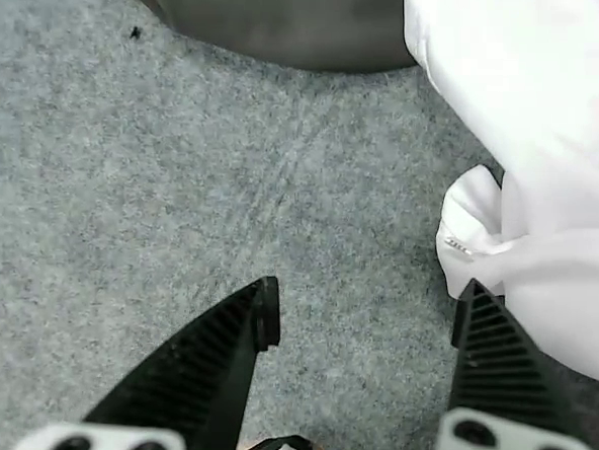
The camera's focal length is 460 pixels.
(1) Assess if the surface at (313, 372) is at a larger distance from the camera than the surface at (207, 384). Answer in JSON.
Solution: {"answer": true}
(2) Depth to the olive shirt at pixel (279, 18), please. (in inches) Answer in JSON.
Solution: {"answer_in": 8}
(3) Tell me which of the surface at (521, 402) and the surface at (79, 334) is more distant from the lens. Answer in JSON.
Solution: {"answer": "surface at (79, 334)"}
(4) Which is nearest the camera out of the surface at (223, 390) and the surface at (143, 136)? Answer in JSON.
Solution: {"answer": "surface at (223, 390)"}
